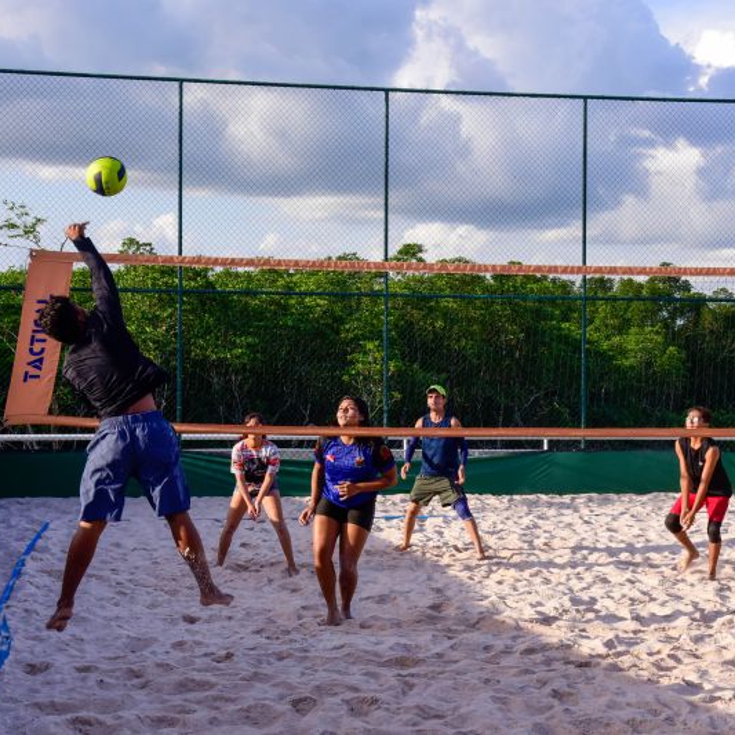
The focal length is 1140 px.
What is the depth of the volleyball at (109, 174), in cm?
620.7
